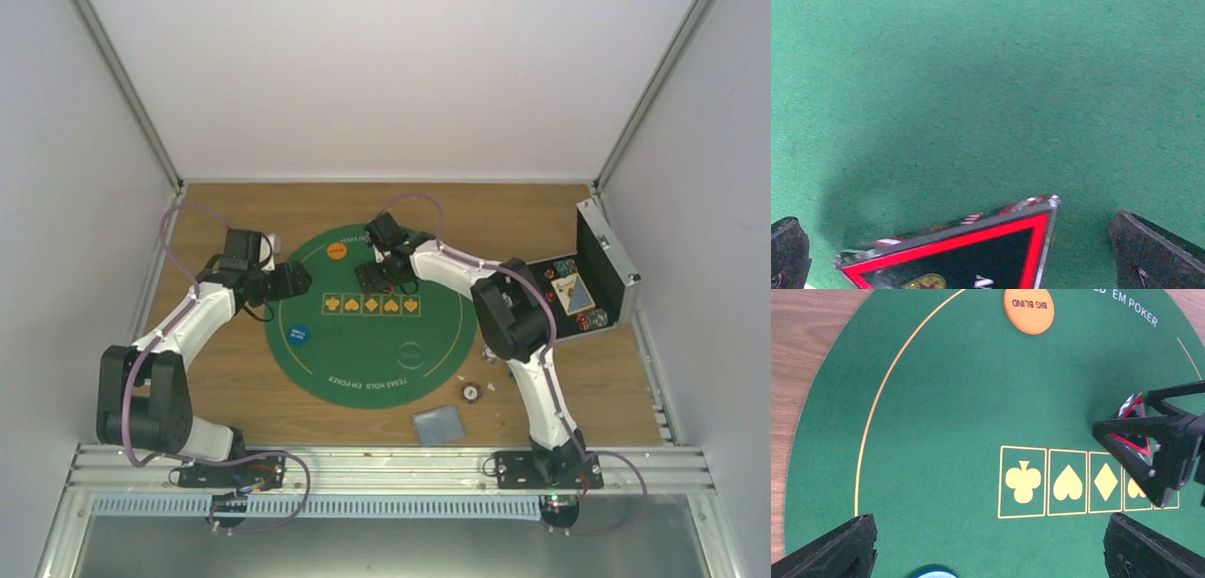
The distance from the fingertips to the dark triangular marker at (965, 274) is 0.4in.
